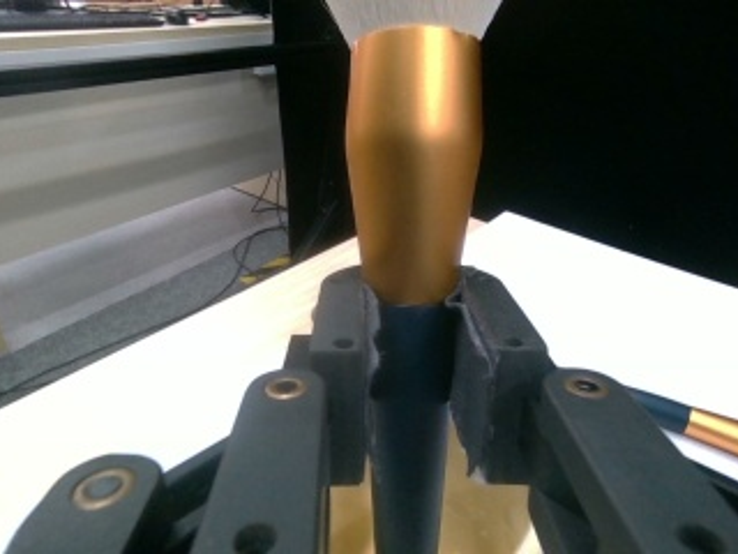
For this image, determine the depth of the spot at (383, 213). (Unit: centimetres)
about 8.8 centimetres
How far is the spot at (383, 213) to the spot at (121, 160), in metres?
about 1.392 metres
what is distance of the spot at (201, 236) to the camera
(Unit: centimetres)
about 179.0 centimetres
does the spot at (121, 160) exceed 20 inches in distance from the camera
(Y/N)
Y
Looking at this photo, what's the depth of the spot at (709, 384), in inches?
about 13.1 inches
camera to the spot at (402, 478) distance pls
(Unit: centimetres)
about 10.3 centimetres
